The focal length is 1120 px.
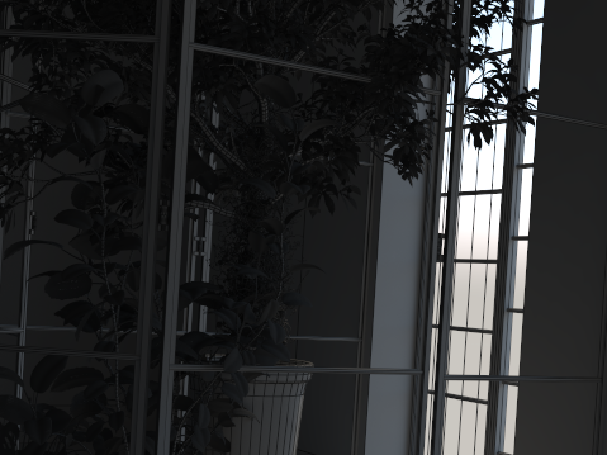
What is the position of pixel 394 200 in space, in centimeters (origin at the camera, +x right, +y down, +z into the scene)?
(58, -17, 718)

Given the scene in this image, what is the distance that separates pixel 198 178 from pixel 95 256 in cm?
64

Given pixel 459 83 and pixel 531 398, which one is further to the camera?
pixel 531 398

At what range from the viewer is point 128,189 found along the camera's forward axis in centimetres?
409

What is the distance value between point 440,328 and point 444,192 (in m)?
2.75

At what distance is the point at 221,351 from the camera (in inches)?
356

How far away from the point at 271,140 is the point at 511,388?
231 centimetres

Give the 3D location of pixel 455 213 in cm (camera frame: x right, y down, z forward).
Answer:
(62, -6, 455)

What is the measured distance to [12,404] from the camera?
408 centimetres

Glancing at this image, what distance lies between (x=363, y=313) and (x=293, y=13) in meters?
2.23

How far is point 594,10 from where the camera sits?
5.24 m

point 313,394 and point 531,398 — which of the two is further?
point 313,394

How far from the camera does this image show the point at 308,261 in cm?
790

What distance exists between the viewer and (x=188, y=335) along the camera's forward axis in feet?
16.4

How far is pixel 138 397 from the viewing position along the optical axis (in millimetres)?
3924

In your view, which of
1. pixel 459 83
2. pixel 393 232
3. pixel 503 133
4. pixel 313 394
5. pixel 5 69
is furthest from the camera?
pixel 313 394

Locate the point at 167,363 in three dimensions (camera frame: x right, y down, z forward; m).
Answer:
(-0.47, 0.47, 3.94)

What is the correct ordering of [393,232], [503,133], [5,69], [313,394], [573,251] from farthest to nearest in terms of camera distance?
[313,394] > [393,232] > [503,133] > [5,69] > [573,251]

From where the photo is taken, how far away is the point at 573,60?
5.34 meters

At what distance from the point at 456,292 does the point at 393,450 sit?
1.12 m

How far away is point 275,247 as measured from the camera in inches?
162

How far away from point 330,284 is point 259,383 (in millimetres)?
2748

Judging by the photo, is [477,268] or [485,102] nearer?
[485,102]
